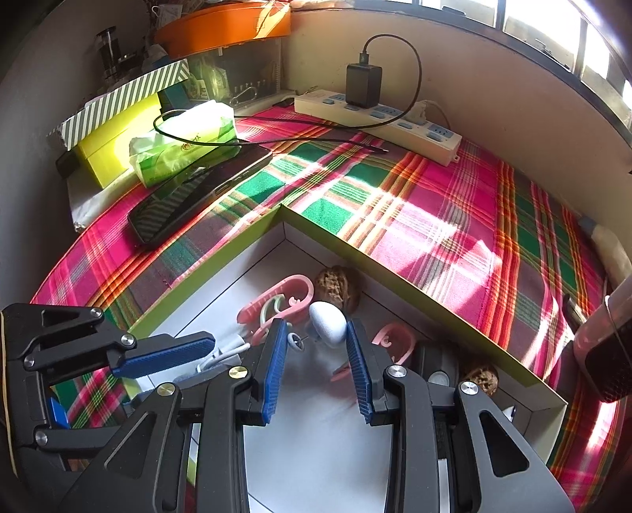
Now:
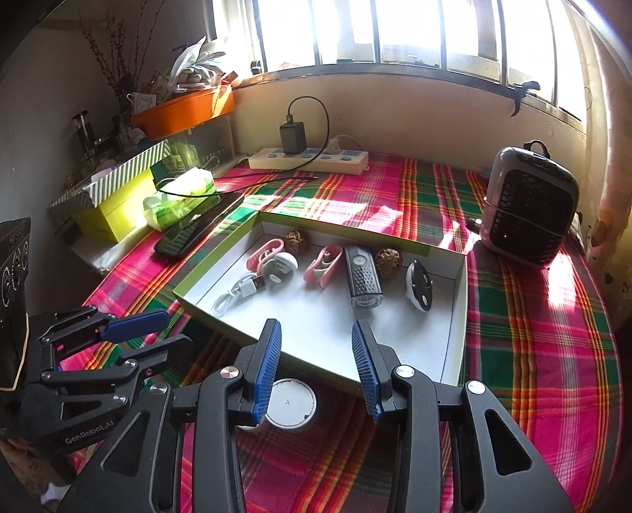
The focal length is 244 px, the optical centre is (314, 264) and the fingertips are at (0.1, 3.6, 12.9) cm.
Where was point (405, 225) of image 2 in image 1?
[503, 290]
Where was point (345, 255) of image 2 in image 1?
[418, 359]
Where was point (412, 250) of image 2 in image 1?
[511, 372]
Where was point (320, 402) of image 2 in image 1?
out of view
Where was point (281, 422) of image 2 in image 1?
out of view
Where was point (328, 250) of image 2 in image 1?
[389, 336]
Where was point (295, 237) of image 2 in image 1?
[336, 288]
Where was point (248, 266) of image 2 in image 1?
[240, 320]
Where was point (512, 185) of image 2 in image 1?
out of view
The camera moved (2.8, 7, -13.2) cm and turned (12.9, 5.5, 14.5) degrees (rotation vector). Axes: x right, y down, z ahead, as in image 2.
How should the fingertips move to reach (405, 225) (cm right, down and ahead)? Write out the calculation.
Same point in image 1: (503, 290)
Lens distortion: too large to triangulate
Estimated depth: about 29.9 cm
Right of the camera: about 11.9 cm
Down from the camera: about -5.0 cm
From the fingertips = (right, down, depth) - fingertips = (11.9, -5.0, 29.9) - (0.1, 3.6, 12.9) = (11.8, -8.6, 17.0) cm
Would closing now pinch that exact spot? no
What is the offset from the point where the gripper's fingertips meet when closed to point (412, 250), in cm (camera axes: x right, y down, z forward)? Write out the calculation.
Same point in image 1: (511, 372)
Lens distortion: too large to triangulate
Estimated depth: about 22.7 cm
Right of the camera: about 9.7 cm
Down from the camera: about -1.4 cm
From the fingertips = (right, down, depth) - fingertips = (9.7, -1.4, 22.7) - (0.1, 3.6, 12.9) = (9.6, -5.0, 9.8) cm
Would closing now pinch that exact spot? no
